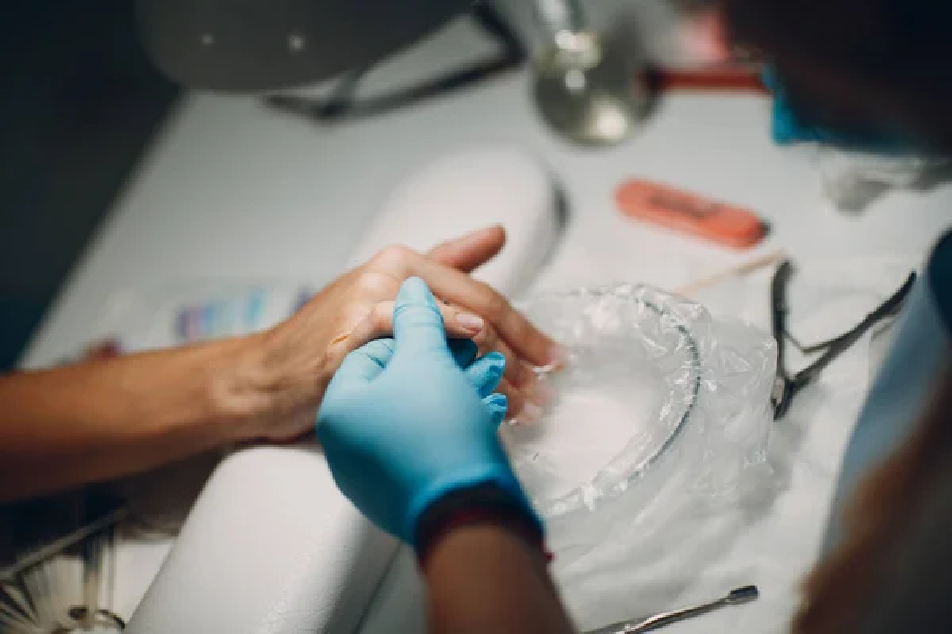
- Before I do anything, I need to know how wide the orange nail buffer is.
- The breadth of the orange nail buffer is about 0.026 metres.
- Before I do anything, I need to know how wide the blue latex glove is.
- The breadth of the blue latex glove is about 0.091 metres.
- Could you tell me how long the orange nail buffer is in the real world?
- The estimated length of the orange nail buffer is 0.105 metres.
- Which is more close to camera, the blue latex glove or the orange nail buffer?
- Looking at the blue latex glove and the orange nail buffer, what sits nearer the lens is the blue latex glove.
